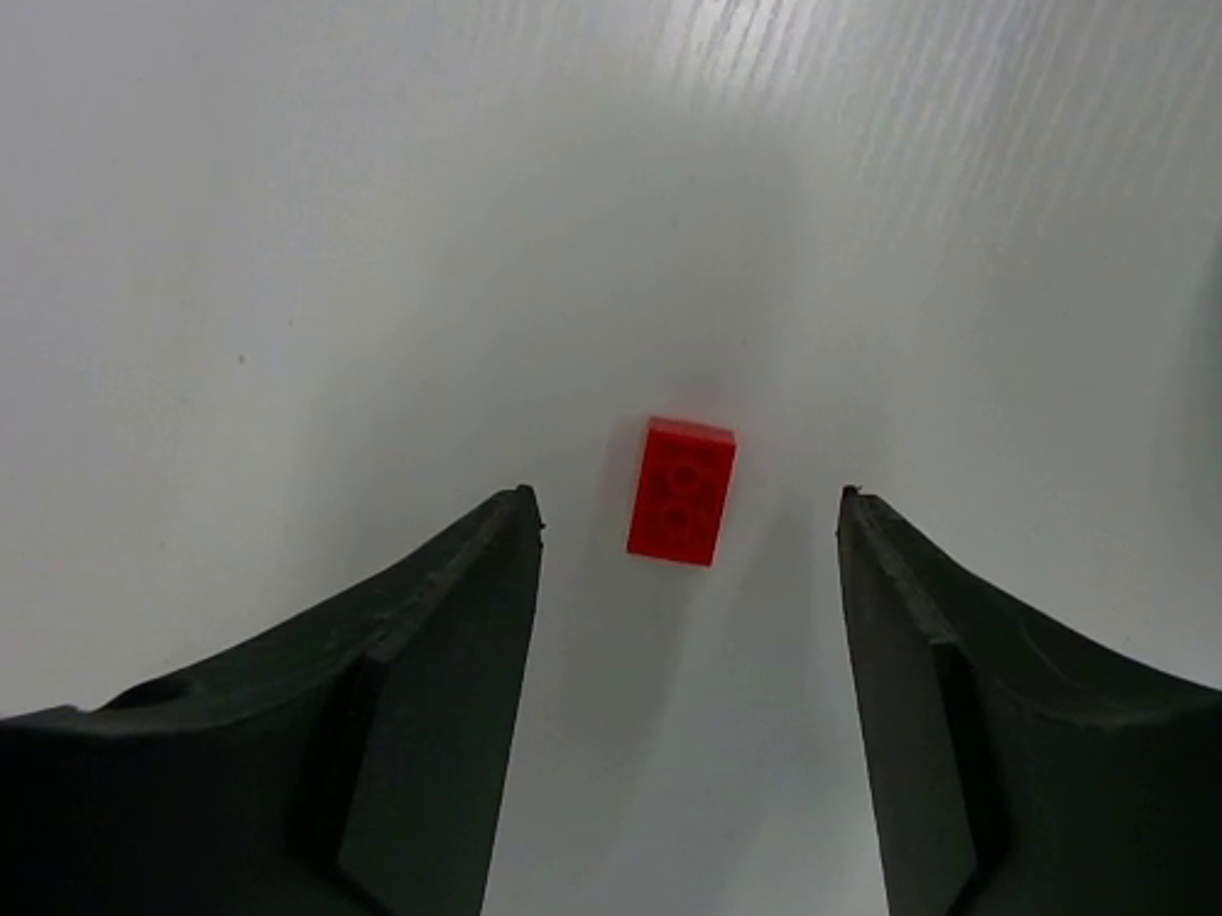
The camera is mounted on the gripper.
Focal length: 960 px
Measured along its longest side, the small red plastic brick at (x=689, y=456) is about 0.026 m.
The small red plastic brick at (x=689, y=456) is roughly 0.016 m across.
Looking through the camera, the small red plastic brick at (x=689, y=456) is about 0.173 m away.
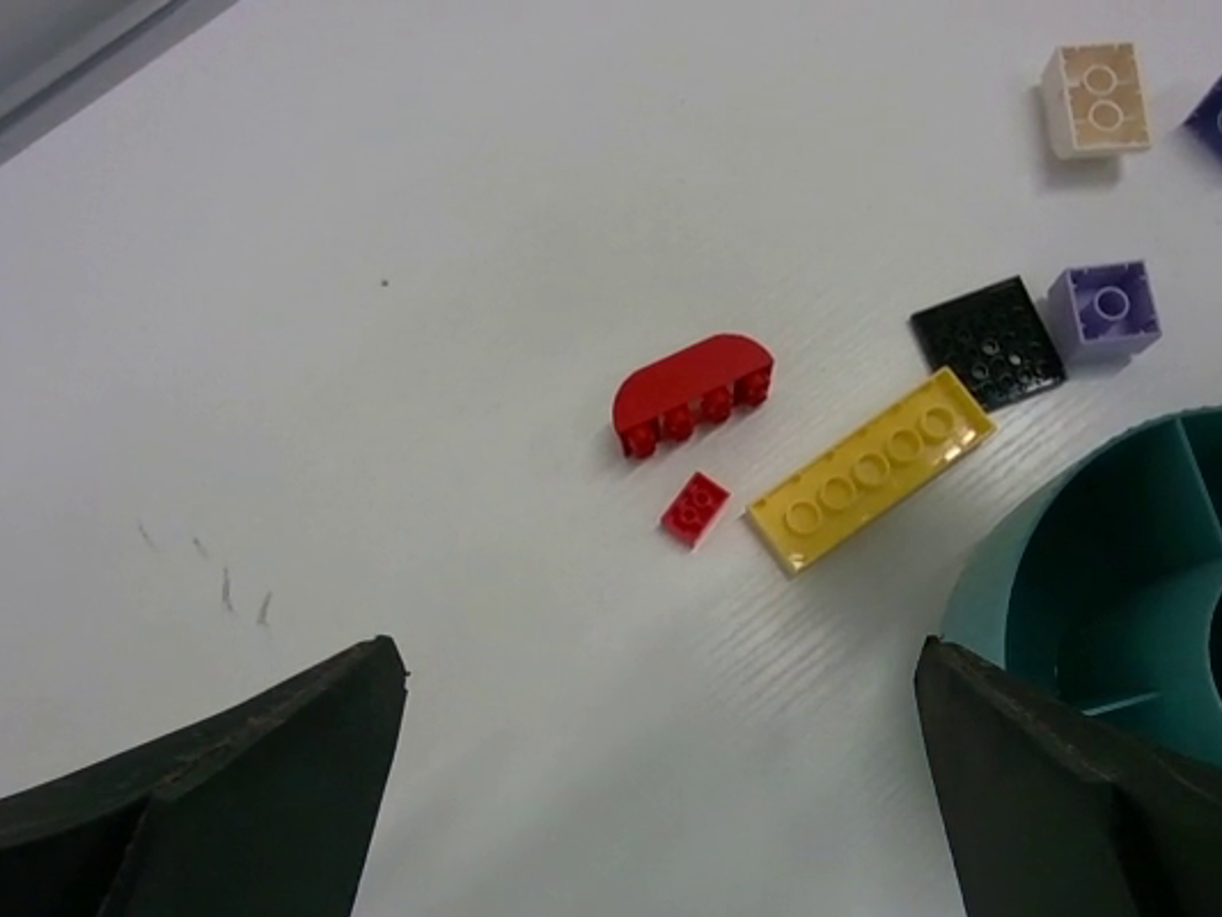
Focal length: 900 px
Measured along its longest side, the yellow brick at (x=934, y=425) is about 0.098 m.
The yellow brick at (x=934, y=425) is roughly 0.031 m across.
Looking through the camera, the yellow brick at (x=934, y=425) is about 0.347 m away.
